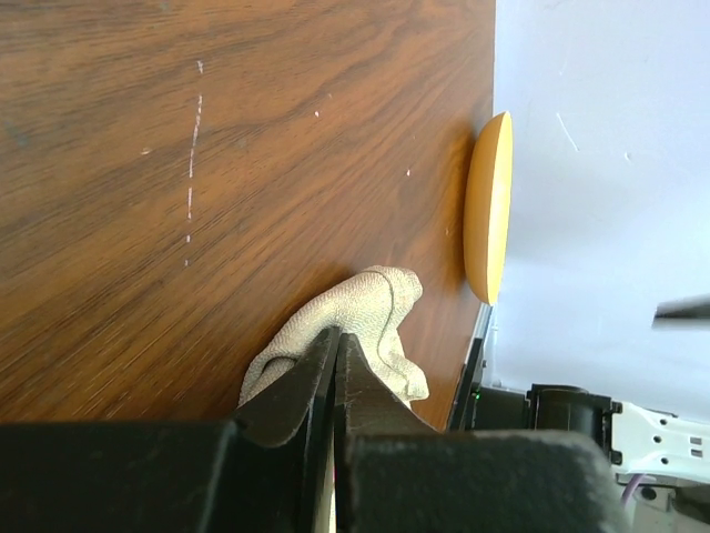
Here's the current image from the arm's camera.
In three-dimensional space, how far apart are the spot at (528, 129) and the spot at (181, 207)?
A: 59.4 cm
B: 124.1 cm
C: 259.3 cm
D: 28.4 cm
A
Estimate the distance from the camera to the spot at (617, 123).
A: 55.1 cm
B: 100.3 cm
A
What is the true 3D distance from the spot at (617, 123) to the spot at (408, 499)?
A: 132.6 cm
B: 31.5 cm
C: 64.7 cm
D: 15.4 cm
C
